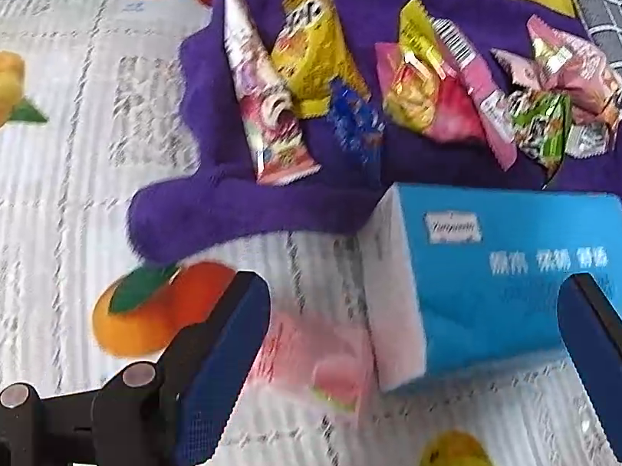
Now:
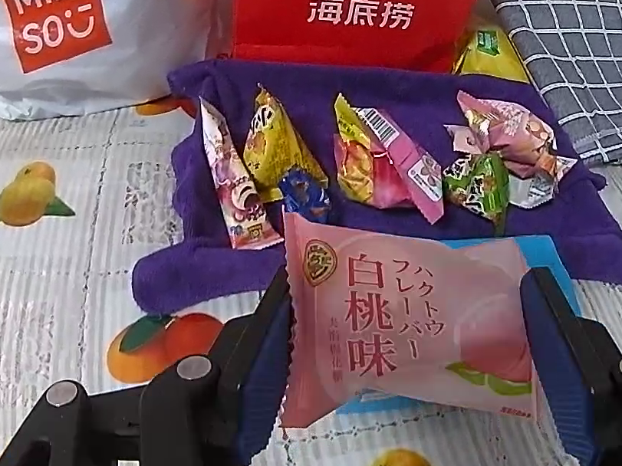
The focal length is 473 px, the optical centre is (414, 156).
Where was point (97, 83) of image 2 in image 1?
out of view
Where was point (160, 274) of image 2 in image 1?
[167, 212]
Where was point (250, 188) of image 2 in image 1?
[284, 100]
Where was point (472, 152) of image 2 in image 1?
[530, 87]
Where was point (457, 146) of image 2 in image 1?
[516, 77]
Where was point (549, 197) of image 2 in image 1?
[601, 149]
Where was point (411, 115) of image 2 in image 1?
hidden
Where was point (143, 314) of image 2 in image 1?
[139, 263]
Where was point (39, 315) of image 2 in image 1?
[1, 262]
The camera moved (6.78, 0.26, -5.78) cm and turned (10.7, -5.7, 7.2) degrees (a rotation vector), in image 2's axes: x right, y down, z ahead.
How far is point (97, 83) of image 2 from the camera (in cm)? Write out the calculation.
In image 1: out of view, so can't triangulate
Estimated depth ≈ 32.9 cm
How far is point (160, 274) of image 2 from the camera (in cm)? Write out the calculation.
In image 1: (167, 212)
Lens distortion: too large to triangulate
Estimated depth ≈ 24.8 cm
